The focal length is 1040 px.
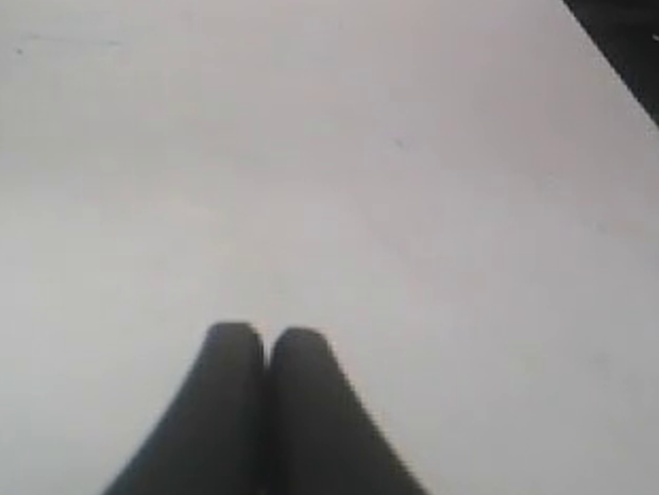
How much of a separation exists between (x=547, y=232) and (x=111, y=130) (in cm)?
17.9

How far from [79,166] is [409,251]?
0.133 meters

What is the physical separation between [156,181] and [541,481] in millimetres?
181

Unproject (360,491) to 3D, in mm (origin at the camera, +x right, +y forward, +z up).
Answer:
(2, 85, -19)

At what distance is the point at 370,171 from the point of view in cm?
42.4

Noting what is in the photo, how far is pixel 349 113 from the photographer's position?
17.92 inches

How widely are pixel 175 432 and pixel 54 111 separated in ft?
1.201

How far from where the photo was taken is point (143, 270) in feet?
1.204

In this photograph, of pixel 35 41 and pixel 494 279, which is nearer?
pixel 494 279

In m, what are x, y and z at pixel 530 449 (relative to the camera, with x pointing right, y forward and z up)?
(0.059, 0.325, -0.059)

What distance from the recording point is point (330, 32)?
510 mm

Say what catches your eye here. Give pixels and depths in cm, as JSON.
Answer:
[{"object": "bare table", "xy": [124, 86], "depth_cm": 45.6}]

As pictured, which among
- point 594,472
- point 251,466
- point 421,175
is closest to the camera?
point 251,466

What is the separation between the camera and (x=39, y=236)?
375 mm

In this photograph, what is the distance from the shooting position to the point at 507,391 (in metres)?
0.342

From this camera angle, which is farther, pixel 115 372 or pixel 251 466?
pixel 115 372

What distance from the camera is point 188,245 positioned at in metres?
0.379

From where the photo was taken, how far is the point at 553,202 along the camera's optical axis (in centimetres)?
42.0
